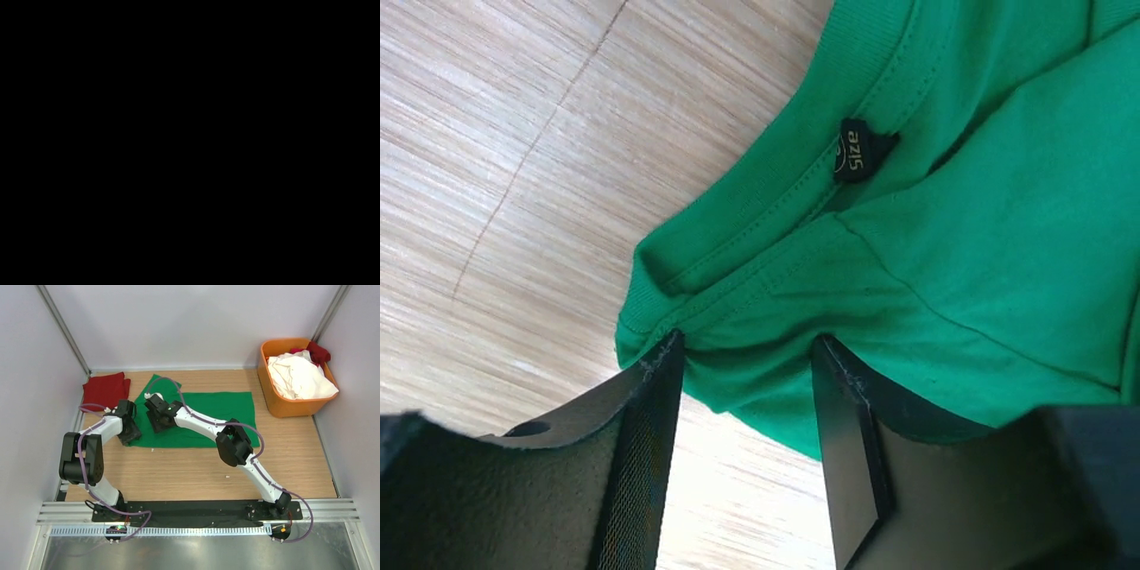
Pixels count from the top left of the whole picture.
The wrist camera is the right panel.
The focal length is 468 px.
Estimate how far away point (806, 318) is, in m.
0.14
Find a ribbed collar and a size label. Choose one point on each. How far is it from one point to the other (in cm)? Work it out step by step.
Ribbed collar: pixel (738, 232), depth ≈ 13.2 cm
Size label: pixel (853, 150), depth ≈ 12.0 cm
Gap in the image plane ≈ 3.6 cm
Depth gap = 13.2 − 12.0 = 1.2 cm
Straight-line distance = √(gap in the image plane² + depth gap²) = √(3.6² + 1.2²) = 3.8 cm
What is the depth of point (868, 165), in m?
0.12
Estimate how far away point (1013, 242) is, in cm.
13.9
